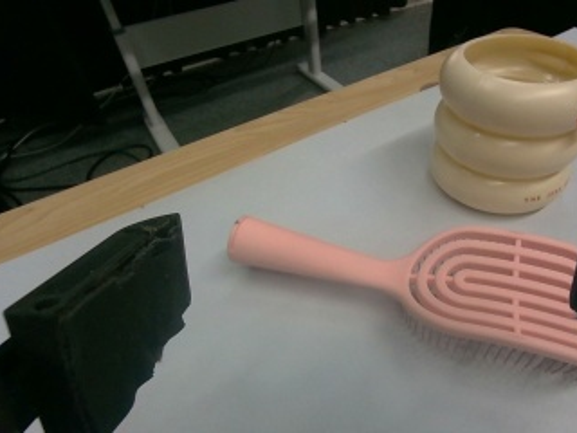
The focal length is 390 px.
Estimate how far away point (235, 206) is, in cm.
30.5
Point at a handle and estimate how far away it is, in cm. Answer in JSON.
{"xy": [269, 248], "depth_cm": 23.4}
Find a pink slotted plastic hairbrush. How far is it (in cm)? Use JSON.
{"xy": [482, 284], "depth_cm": 20.8}
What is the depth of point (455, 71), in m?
0.250
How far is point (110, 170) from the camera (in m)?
1.410
